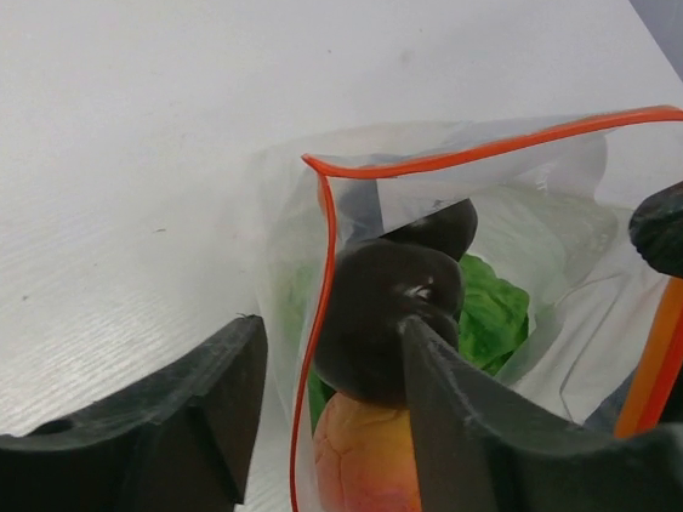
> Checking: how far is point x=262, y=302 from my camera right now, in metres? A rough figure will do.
Approximately 0.37 metres.
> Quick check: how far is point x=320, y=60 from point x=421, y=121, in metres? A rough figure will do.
I'd say 0.10 metres.
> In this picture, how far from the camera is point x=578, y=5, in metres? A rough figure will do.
About 0.57 metres from the camera.
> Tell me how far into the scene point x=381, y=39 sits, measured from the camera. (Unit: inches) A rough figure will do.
The camera is 18 inches from point x=381, y=39.
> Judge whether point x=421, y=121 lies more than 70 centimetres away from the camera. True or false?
false
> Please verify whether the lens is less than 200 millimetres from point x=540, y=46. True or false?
false
